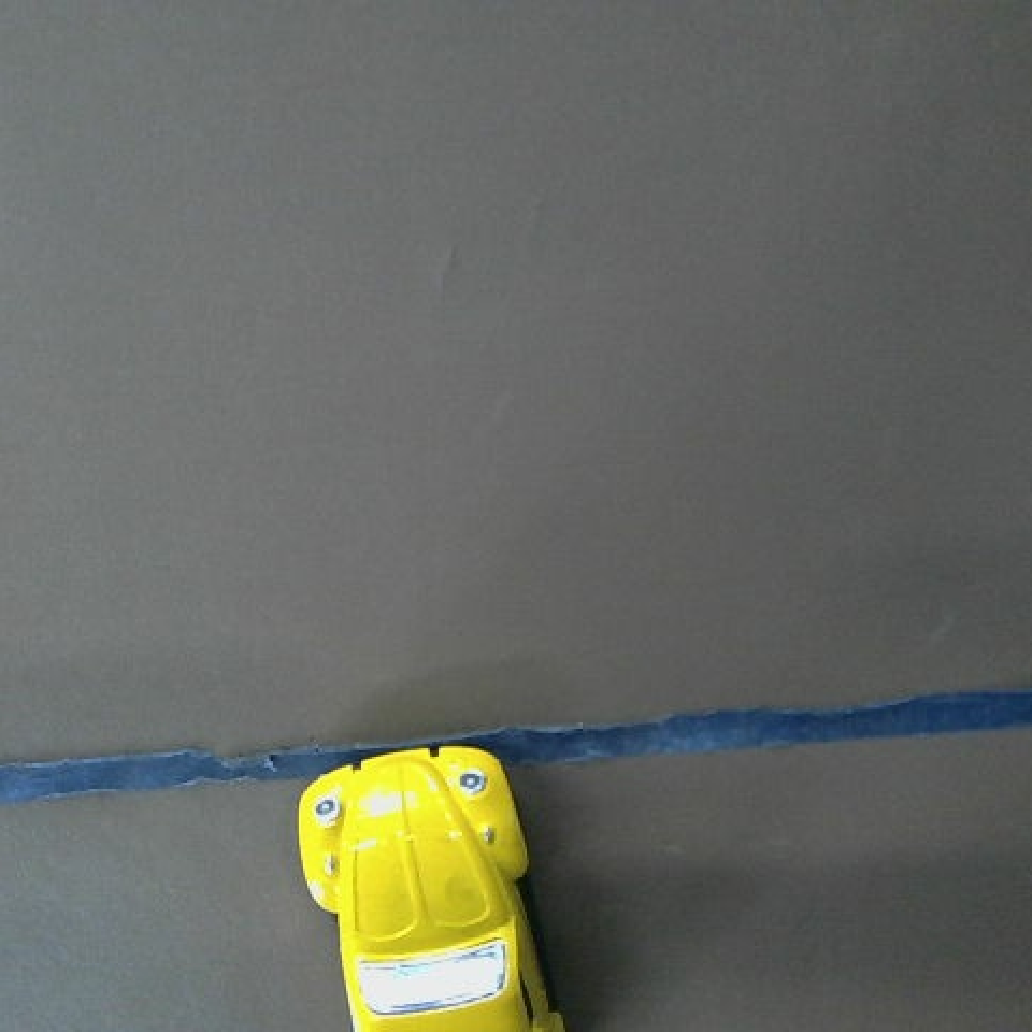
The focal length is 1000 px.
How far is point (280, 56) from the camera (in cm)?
19.8
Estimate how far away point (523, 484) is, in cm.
21.5
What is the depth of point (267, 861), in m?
0.237
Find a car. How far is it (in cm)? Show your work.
Position in the image: (411, 839)
Endpoints: (337, 921), (518, 883)
Apparent span = √((518 − 337)² + (921 − 883)²) = 185 px
Actual span ≈ 3.8 cm
Distance = focal length × actual span ÷ apparent span = 1000 × 3.8 ÷ 185 = 20.5 cm
